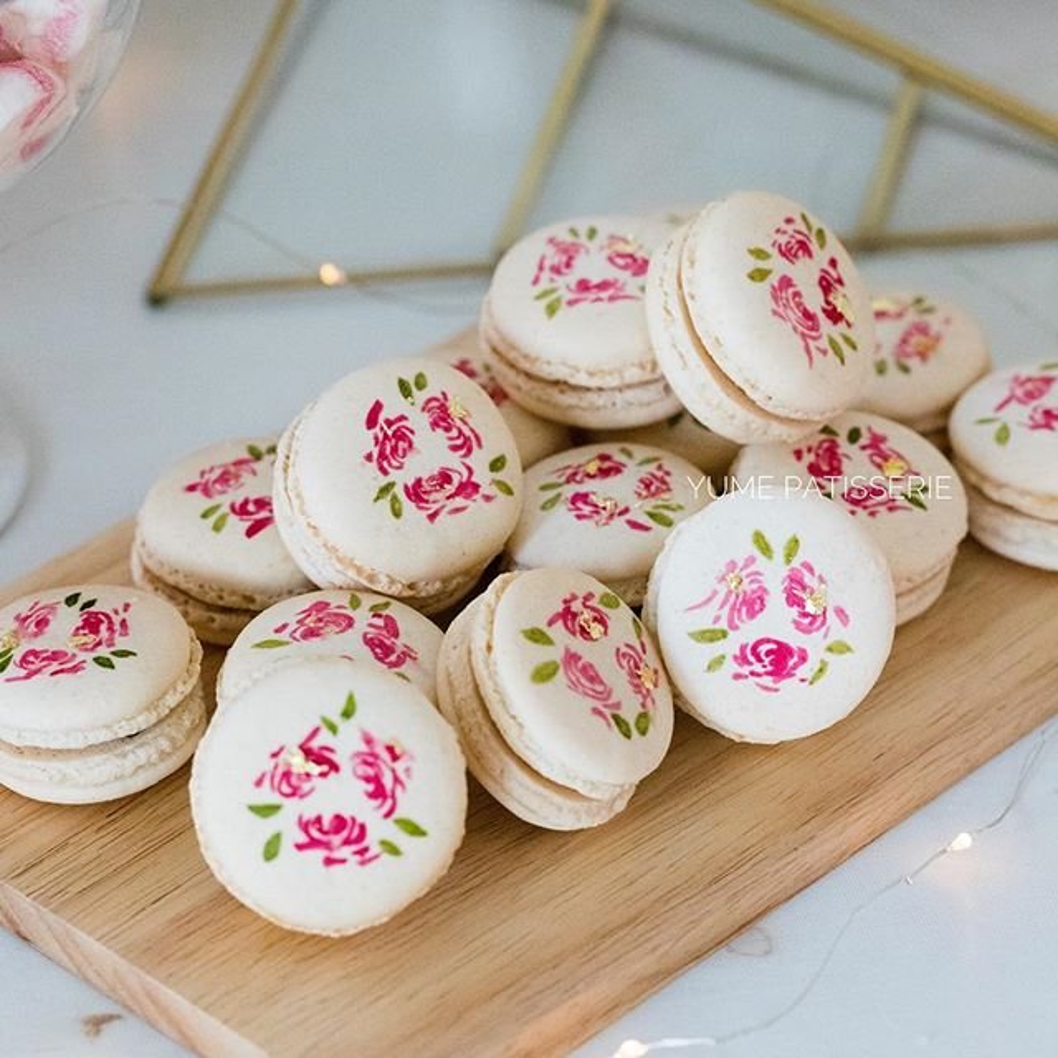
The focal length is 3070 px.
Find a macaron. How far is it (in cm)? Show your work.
Pixel: (329, 795)
Edges: (210, 865), (448, 726)
Size in the image = √((448 − 210)² + (865 − 726)²) = 276 px
Actual size ≈ 4.5 cm
Depth = focal length × actual size ÷ size in the image = 3070 × 4.5 ÷ 276 = 50.1 cm
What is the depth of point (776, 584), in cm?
54.0
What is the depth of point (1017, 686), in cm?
56.7
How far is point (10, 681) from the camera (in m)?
0.53
